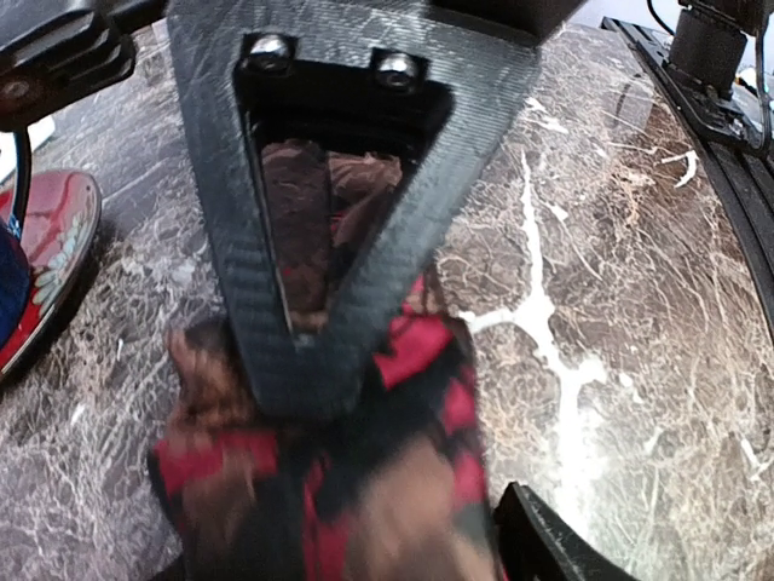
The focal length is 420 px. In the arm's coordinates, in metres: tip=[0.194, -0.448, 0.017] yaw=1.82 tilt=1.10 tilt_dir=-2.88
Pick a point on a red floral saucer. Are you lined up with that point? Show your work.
Red floral saucer: at (65, 200)
Where the gripper would land if lowered straight down: (387, 516)
Offset right in the image ≈ -0.167 m
Offset up in the image ≈ 0.132 m
Image right, in the arm's axes = (cos(yaw), sin(yaw)) = (cos(1.82), sin(1.82)) = (-0.247, 0.969)
Image up, in the arm's axes = (-sin(yaw), cos(yaw)) = (-0.969, -0.247)
Move = offset right * image right + offset up * image up = -0.167 * (-0.247, 0.969) + 0.132 * (-0.969, -0.247) = (-0.087, -0.194) m
New position = tip + move = (0.194, -0.448) + (-0.087, -0.194) = (0.107, -0.642) m
Length of the move = sqrt((-0.087)^2 + (-0.194)^2) = 0.213 m
Lined up (within 0.02 m)? 0.213 >= 0.02, so no
